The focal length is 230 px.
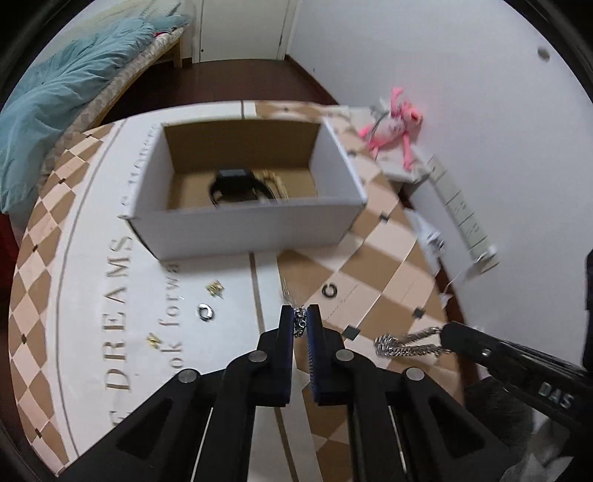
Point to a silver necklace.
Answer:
(299, 322)

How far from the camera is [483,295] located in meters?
0.56

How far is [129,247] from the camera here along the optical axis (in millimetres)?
182

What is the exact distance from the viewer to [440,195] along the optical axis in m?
0.69

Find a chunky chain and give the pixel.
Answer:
(401, 345)

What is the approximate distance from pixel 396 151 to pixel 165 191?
0.86 metres

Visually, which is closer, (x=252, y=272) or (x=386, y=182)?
(x=252, y=272)

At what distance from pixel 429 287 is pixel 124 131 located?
1.664 feet

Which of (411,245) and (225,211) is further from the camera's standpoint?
(411,245)

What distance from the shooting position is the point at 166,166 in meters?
0.20

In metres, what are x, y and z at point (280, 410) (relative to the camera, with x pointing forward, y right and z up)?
(0.149, -0.014, -0.125)

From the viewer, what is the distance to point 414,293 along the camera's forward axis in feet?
0.73

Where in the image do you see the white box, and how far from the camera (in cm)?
(244, 226), 16.4 cm

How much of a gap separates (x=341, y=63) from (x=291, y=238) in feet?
4.61

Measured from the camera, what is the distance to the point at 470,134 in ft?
1.62

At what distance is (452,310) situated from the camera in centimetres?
68.3

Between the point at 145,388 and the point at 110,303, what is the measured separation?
0.08 meters

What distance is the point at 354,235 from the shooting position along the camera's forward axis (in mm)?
241

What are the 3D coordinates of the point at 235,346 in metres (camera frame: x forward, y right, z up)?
(0.167, -0.050, -0.075)

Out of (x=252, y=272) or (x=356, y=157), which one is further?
(x=356, y=157)
